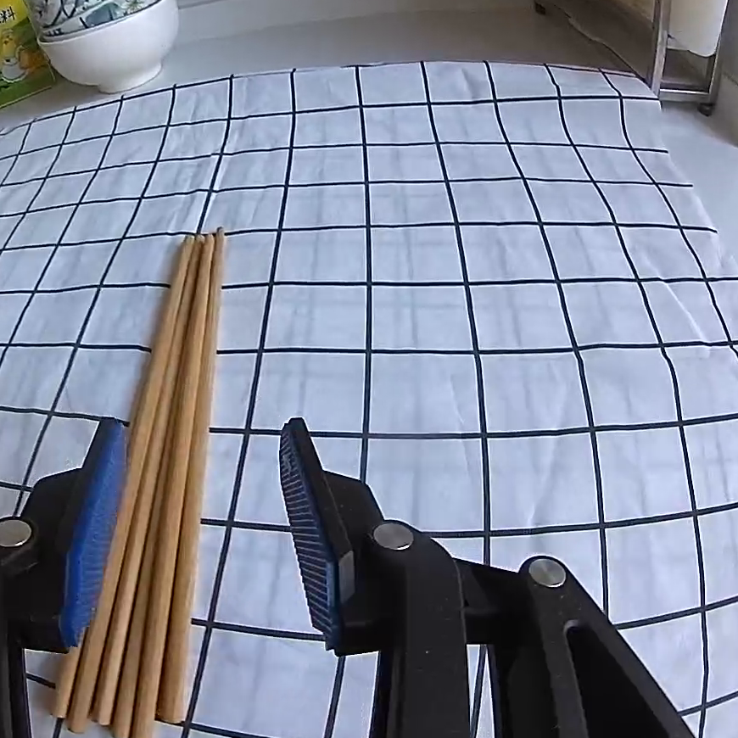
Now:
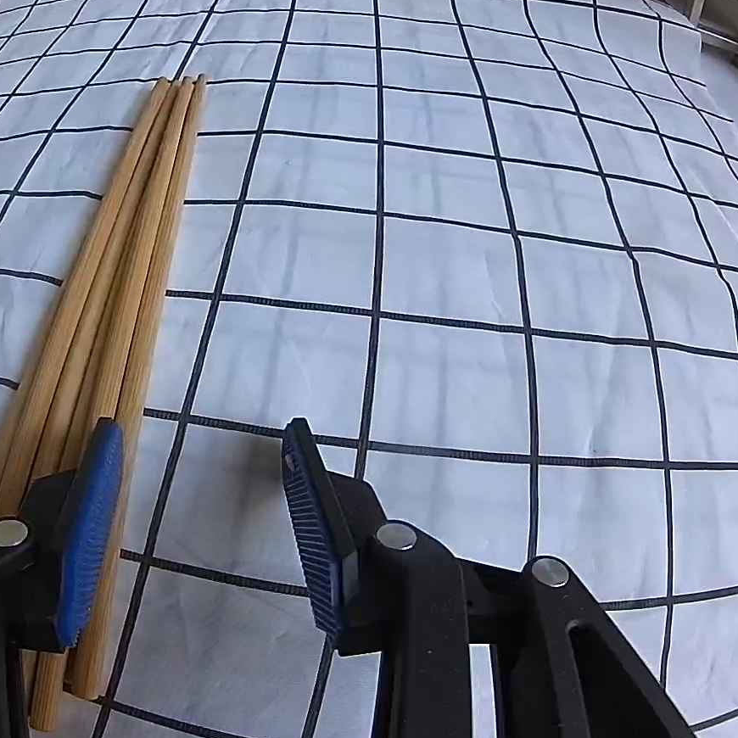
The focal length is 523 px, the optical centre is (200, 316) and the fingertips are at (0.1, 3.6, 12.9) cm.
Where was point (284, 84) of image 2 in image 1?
[289, 231]
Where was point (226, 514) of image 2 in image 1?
[264, 586]
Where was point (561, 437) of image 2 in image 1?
[509, 516]
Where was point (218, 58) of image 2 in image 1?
[232, 207]
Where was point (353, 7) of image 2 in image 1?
[344, 138]
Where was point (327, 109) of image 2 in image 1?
[326, 253]
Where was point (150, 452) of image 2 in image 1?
[207, 548]
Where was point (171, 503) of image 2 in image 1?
[225, 582]
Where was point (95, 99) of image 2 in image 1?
[133, 253]
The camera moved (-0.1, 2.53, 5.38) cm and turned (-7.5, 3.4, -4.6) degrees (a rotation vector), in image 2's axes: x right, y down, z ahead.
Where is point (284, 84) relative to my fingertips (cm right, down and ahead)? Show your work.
In image 1: (289, 231)
Lens distortion: too large to triangulate
Estimated depth ≈ 21.0 cm
Right of the camera ≈ 3.6 cm
Down from the camera ≈ -10.1 cm
Offset = (right, down, depth) - fingertips = (3.6, -10.1, 21.0) - (0.1, 3.6, 12.9) = (3.5, -13.7, 8.1) cm
Between the fingers? no
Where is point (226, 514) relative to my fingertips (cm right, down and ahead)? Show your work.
In image 1: (264, 586)
Lens distortion: too large to triangulate
Estimated depth ≈ 12.0 cm
Right of the camera ≈ 0.6 cm
Down from the camera ≈ 4.8 cm
Offset = (right, down, depth) - fingertips = (0.6, 4.8, 12.0) - (0.1, 3.6, 12.9) = (0.5, 1.2, -0.9) cm
Between the fingers? yes
